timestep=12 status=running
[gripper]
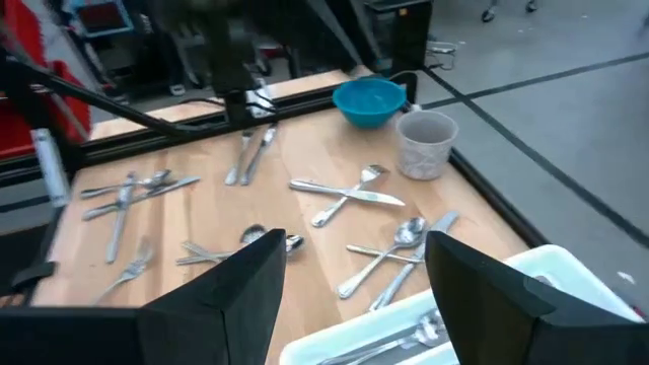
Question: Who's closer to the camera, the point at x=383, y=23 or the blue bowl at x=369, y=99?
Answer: blue bowl at x=369, y=99

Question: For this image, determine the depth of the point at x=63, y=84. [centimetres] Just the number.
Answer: 59.1

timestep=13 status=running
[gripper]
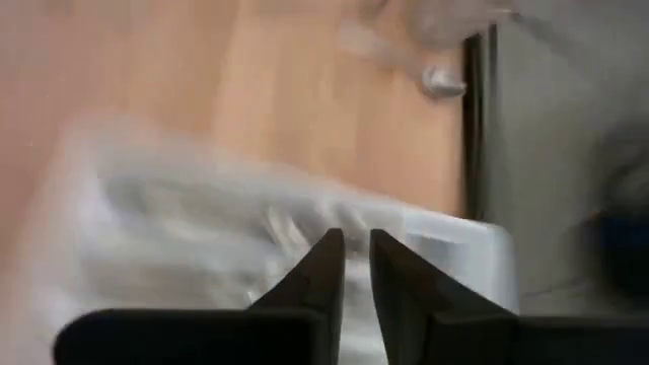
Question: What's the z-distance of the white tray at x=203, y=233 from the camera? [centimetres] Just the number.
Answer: 24.6

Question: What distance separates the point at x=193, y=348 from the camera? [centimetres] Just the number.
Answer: 3.5

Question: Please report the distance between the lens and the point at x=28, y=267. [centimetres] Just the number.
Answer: 21.7

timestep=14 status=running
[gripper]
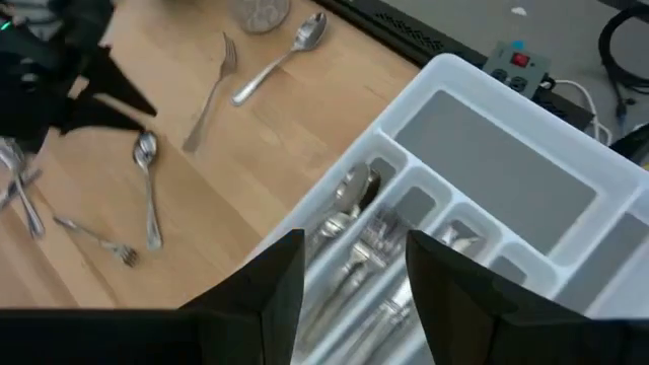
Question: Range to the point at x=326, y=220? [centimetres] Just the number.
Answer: 38.2

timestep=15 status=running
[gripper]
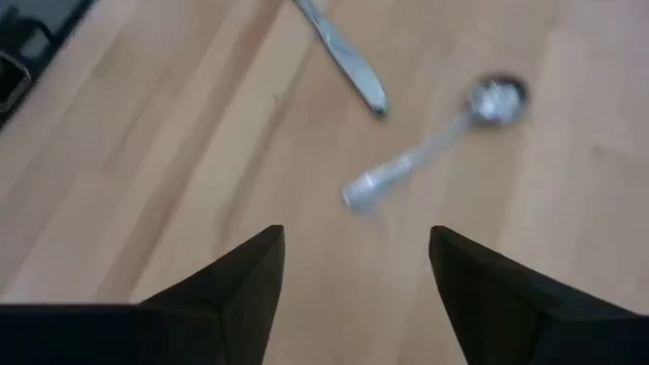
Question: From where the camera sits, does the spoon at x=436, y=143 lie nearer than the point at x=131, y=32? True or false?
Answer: true

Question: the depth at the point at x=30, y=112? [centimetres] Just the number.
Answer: 29.9

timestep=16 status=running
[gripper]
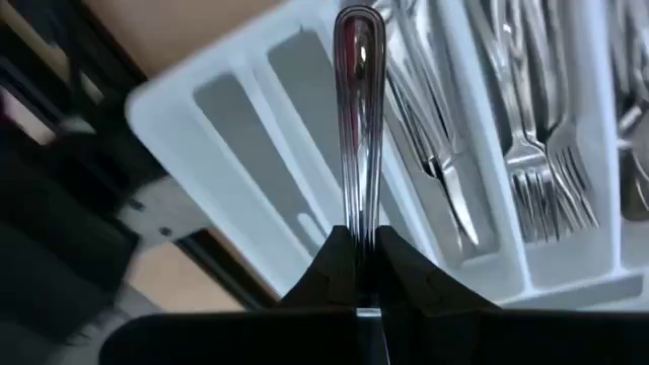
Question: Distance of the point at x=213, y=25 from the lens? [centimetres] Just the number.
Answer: 20.4

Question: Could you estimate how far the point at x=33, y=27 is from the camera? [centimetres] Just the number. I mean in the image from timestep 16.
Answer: 20.1

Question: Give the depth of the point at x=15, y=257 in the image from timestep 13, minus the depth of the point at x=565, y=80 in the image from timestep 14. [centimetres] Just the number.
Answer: -104.0

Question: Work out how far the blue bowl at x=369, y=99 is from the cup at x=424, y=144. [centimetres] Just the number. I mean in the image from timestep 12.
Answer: 26.2

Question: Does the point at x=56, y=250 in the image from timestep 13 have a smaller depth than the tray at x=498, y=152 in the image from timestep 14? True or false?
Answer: true

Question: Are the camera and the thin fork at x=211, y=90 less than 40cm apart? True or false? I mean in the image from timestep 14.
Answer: false

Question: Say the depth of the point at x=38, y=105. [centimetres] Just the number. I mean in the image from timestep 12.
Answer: 60.2

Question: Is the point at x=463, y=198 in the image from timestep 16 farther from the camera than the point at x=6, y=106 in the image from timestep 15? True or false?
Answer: false

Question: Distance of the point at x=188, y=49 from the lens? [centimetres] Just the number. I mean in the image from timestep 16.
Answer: 21.4

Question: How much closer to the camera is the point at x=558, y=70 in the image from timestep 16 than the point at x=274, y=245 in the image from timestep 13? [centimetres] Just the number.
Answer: 7.8

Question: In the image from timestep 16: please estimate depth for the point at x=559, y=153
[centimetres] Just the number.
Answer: 21.3

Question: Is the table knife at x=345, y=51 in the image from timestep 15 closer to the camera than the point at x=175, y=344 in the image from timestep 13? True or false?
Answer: false

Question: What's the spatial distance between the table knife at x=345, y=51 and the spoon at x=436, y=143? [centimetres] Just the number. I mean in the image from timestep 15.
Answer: 11.8

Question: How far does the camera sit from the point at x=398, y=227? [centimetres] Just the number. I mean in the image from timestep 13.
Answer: 30.5

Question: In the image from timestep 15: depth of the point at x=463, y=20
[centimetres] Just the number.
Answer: 30.0

